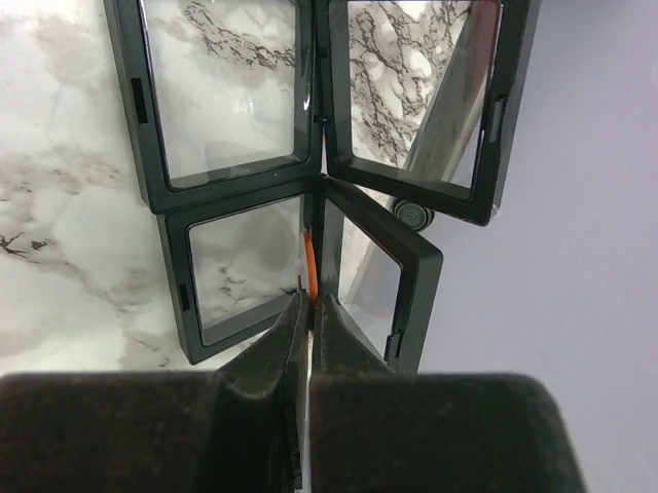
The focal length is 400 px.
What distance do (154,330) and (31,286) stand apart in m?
0.047

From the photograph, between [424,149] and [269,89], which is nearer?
[269,89]

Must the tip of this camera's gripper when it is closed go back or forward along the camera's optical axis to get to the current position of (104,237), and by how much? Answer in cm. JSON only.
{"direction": "back", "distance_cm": 1.9}

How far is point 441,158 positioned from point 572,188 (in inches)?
2.75

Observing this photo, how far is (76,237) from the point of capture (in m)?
0.124

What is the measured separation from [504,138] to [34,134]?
127 millimetres

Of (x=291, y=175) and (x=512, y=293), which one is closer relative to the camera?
(x=291, y=175)

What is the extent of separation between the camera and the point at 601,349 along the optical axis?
0.188 metres

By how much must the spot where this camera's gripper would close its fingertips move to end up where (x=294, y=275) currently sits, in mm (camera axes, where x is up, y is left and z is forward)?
(7, 13, 48)

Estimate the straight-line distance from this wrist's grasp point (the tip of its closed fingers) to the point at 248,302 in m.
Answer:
0.048

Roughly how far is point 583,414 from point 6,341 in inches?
9.35

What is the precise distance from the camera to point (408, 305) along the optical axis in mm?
123

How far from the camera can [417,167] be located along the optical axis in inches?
8.92

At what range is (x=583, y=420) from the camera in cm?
19.1

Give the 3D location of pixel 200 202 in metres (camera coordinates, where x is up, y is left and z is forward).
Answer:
(0.016, 0.044, 0.136)

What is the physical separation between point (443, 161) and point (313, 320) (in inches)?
6.19

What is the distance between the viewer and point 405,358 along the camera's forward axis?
0.135 m

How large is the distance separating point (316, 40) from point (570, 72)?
0.488 ft

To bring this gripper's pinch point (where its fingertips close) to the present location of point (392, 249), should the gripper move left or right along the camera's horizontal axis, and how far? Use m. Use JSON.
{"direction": "right", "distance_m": 0.024}

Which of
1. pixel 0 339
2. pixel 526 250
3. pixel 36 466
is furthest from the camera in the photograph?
pixel 526 250

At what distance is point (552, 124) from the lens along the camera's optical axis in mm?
212

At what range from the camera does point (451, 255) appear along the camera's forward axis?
246mm

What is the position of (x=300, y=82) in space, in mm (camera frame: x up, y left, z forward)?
(63, 12, 151)

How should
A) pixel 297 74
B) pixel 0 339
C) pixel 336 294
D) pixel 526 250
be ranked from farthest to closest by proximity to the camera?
pixel 526 250, pixel 336 294, pixel 297 74, pixel 0 339

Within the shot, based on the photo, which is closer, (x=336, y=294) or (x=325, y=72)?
(x=325, y=72)

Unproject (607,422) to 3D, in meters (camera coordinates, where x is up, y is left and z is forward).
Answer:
(-0.080, -0.128, 0.185)

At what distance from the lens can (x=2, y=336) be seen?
0.122 m
